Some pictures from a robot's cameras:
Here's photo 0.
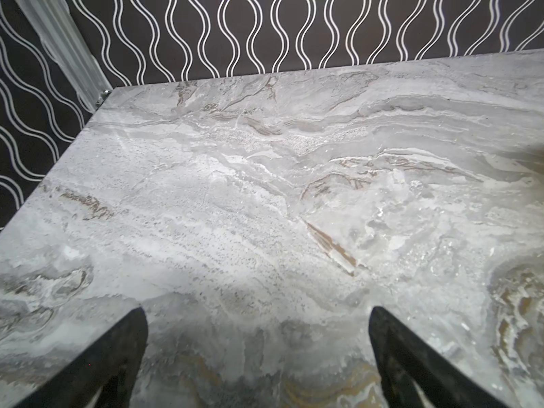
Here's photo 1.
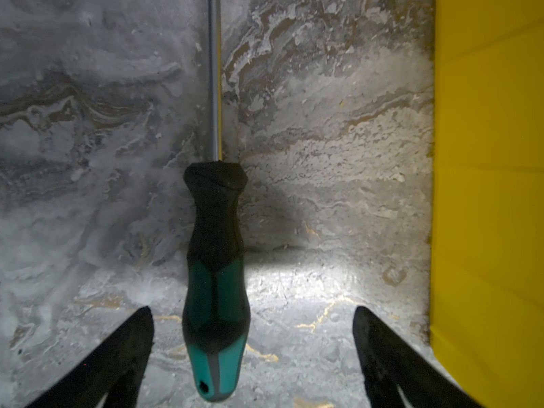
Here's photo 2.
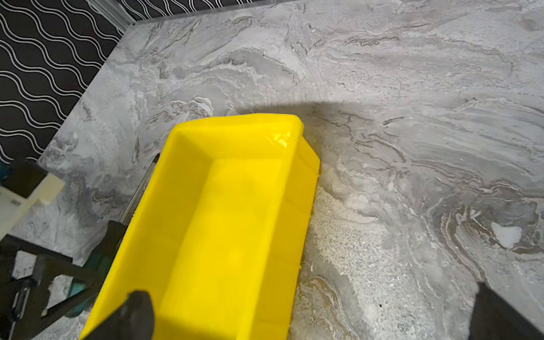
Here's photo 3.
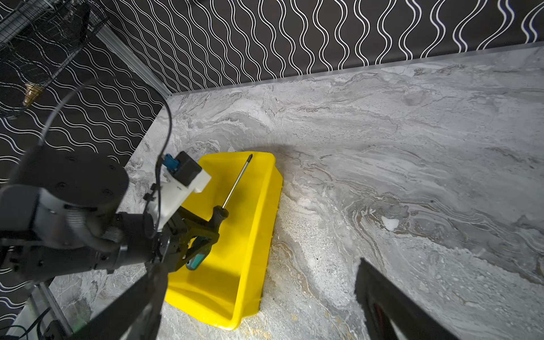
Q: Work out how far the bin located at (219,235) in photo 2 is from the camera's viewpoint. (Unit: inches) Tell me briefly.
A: Depth: 15.6in.
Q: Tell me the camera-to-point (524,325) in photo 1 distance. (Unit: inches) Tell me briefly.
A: It's 3.7in away.
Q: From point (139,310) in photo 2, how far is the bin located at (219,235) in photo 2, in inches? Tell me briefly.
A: About 11.9in, straight-line.
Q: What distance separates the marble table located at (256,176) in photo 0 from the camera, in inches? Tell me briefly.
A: Around 8.8in.
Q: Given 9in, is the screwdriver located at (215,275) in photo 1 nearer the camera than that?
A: Yes
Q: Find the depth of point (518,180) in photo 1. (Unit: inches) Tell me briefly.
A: The camera is 3.5in from point (518,180) in photo 1.
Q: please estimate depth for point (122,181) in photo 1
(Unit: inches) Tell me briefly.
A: About 4.4in from the camera.
